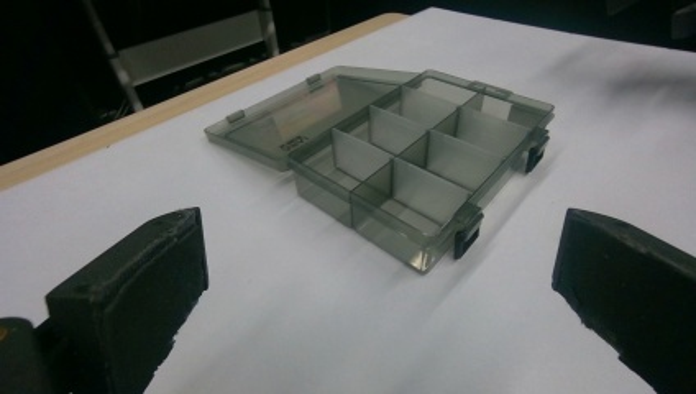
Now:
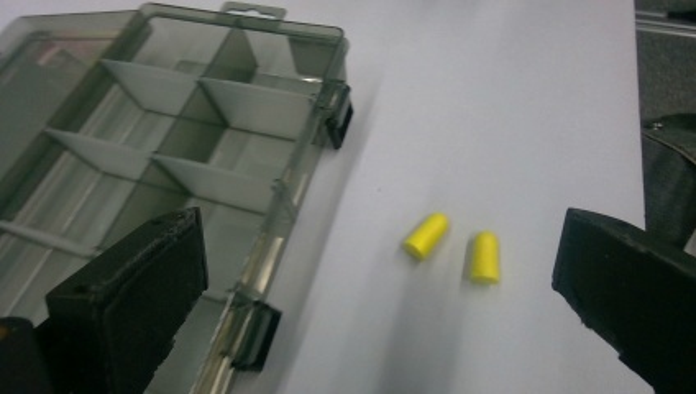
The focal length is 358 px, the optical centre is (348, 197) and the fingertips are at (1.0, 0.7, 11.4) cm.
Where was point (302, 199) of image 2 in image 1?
[490, 200]
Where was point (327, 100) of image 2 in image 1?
[536, 137]
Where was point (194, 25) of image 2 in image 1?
[453, 87]
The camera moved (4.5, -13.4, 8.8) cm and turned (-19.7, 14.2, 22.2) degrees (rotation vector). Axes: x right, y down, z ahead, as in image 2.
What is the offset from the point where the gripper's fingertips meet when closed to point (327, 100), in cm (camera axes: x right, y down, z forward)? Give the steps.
Same point in image 1: (536, 137)
Lens distortion: small
Corrected for the turn = (536, 137) rotated by (19.7, -14.2, -22.2) degrees = (393, -46)
Disparity in y = -46 - 100 = -146 px
Pixels from centre = -46 - 197 = -243 px
Depth = (focal length * move down - pixels from centre * move ahead) / disparity = (358 * (-13.4) - (-243) * 8.8) / (-146) = (-4797.2 - (-2138.4)) / (-146) = -2658.8 / (-146) = 18.2 cm
Right of the camera = (x - centre x) * depth / focal length = (327 - 348) * 18.2 / 358 = -1.1 cm
Down from the camera = (y - centre y) * depth / focal length = (100 - 197) * 18.2 / 358 = -4.9 cm
From the fingertips = (right, down, depth) - fingertips = (-1.1, -4.9, 18.2) - (1.0, 0.7, 11.4) = (-2.1, -5.6, 6.8) cm
Would closing now pinch that exact spot? no
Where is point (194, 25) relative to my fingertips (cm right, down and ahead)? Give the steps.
Same point in image 1: (453, 87)
Lens distortion: small
Corrected for the turn = (453, 87) rotated by (19.7, -14.2, -22.2) degrees = (291, -84)
Disparity in y = -84 - 25 = -109 px
Pixels from centre = -84 - 197 = -281 px
Depth = (focal length * move down - pixels from centre * move ahead) / disparity = (358 * (-13.4) - (-281) * 8.8) / (-109) = (-4797.2 - (-2472.8)) / (-109) = -2324.4 / (-109) = 21.3 cm
Right of the camera ≈ -9.3 cm
Down from the camera ≈ -10.4 cm
From the fingertips = (right, down, depth) - fingertips = (-9.3, -10.4, 21.3) - (1.0, 0.7, 11.4) = (-10.3, -11.1, 9.9) cm
Would closing now pinch that exact spot? no
